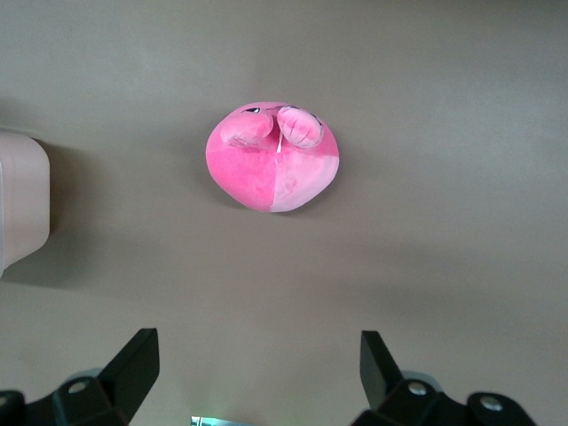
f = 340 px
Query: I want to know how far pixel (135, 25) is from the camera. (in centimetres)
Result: 52 cm.
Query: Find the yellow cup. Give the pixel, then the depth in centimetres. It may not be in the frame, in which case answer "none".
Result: none
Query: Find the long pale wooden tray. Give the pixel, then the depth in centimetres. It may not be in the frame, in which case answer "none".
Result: none
